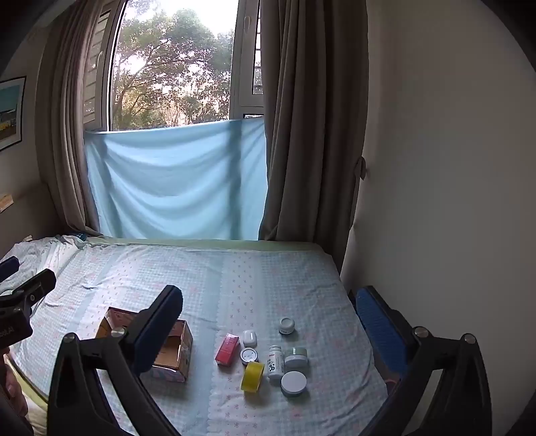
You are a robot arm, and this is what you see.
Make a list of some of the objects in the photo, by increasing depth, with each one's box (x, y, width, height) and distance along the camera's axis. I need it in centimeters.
white round jar: [280, 371, 27, 26]; 43.6 cm
yellow tape roll: [241, 362, 23, 31]; 43.7 cm
open cardboard box: [95, 307, 98, 75]; 49.2 cm
white pill bottle: [267, 345, 17, 36]; 50.1 cm
red small box: [215, 333, 24, 33]; 51.7 cm
white round jar: [278, 317, 17, 18]; 62.0 cm
brown curtain: [259, 0, 109, 271]; 113.5 cm
light blue cloth: [84, 118, 183, 122]; 114.6 cm

